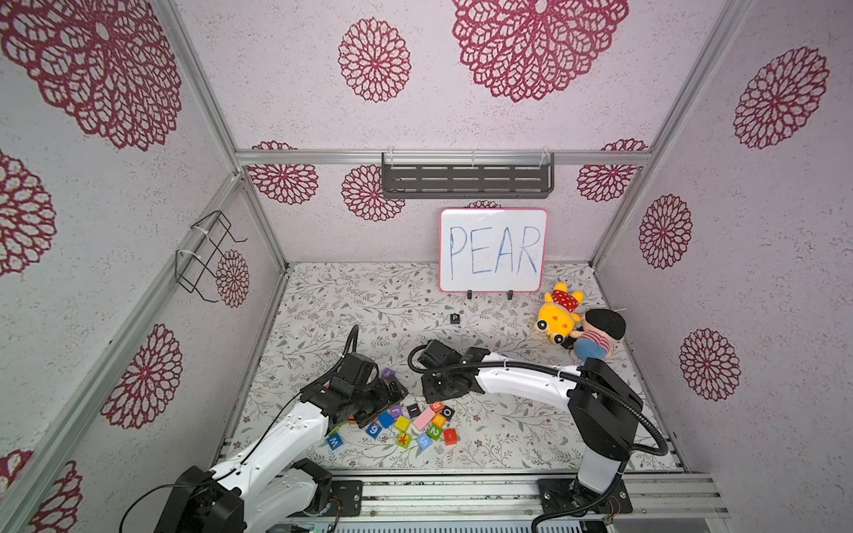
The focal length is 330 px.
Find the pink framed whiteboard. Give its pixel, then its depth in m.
(485, 246), 1.083 m
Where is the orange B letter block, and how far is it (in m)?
(438, 419), 0.854 m
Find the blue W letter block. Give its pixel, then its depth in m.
(334, 441), 0.822 m
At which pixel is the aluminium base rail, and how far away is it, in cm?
(647, 495), 77.2 cm
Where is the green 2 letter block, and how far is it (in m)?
(435, 431), 0.839 m
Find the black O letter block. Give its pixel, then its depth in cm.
(448, 412), 87.2 cm
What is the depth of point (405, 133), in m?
0.915
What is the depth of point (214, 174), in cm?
88.6
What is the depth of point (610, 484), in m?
0.610
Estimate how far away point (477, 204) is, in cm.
110.5
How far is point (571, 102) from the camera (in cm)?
85.4
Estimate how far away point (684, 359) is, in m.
0.865
